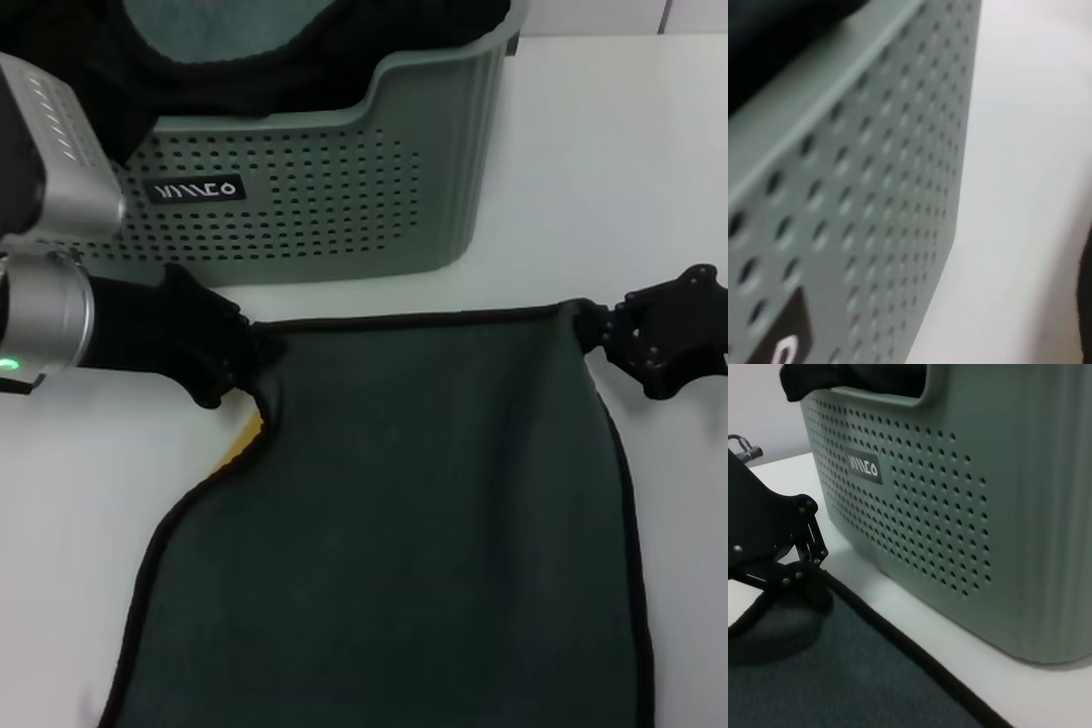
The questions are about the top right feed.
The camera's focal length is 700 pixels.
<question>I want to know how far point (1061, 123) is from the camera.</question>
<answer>44.7 centimetres</answer>
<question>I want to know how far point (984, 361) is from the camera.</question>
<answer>32.0 centimetres</answer>
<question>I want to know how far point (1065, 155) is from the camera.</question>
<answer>42.4 centimetres</answer>
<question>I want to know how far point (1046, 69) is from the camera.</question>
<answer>49.1 centimetres</answer>
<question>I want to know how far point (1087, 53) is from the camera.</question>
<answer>50.3 centimetres</answer>
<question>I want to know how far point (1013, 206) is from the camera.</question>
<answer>39.2 centimetres</answer>
